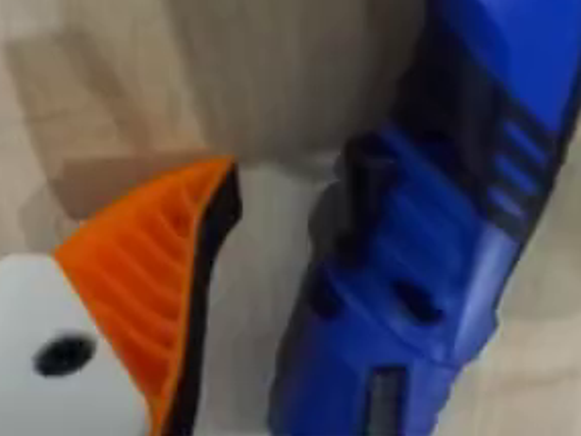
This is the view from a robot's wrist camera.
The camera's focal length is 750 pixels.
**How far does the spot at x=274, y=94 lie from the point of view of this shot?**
185 mm.

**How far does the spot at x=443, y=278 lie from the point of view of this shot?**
172 mm.

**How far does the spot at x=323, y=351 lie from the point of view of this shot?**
209 mm.

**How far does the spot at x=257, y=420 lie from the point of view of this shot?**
261 mm.

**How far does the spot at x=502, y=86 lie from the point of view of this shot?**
145 mm.

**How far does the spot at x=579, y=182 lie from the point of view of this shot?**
213 mm.

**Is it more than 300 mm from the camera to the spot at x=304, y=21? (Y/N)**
N.

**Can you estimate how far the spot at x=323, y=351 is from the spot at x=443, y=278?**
51 mm.

